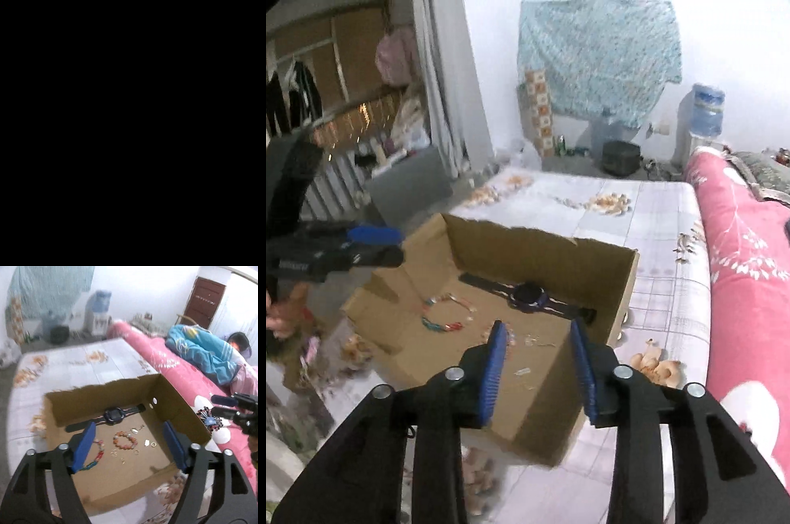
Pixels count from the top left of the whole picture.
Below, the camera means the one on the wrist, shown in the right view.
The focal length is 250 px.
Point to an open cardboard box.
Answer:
[624,282]

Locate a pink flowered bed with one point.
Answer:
(761,290)

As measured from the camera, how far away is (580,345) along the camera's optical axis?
0.098 meters

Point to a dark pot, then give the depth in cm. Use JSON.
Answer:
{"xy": [619, 158], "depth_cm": 152.9}

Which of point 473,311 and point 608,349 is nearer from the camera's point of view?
point 608,349

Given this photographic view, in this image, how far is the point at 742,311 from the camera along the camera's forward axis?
0.241m

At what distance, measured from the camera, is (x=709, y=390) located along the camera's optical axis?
0.203 m

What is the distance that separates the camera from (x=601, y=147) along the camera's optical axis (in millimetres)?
1811

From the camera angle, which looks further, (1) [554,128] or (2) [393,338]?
(1) [554,128]

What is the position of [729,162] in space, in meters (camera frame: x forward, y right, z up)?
(0.544, 0.633, 0.321)

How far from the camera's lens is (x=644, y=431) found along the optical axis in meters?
0.049

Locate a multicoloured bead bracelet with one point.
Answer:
(441,323)

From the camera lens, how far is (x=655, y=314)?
30.1 cm

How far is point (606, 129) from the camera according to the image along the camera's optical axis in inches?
67.31

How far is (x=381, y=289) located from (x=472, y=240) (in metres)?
0.158

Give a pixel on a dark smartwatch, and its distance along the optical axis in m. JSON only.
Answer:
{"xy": [529, 297], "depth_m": 0.353}

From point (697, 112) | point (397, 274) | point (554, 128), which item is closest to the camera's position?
point (397, 274)

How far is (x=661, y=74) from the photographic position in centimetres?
126.6

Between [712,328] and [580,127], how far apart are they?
6.825 ft

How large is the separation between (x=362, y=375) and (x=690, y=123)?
224.0cm

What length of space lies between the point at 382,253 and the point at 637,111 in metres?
2.092

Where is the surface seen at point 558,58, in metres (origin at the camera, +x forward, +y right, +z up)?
(1.524, 0.234, 1.691)

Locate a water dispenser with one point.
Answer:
(706, 109)
